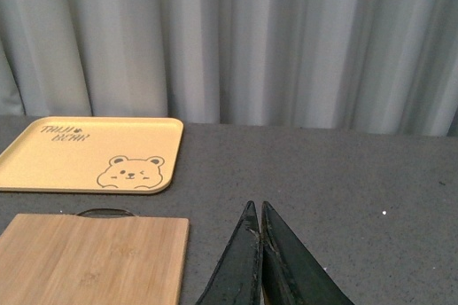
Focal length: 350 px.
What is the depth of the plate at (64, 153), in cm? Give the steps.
Actual size ≈ 31.1 cm
Edge pixels: (2, 153), (176, 156)
Size in the image = sqrt((176 - 2)^2 + (156 - 153)^2) = 174 px
Distance = focal length * actual size / size in the image = 350 * 31.1 / 174 = 62.6 cm
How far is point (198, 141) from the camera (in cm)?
68.9
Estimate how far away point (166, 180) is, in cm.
57.2
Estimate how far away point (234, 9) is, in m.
0.666
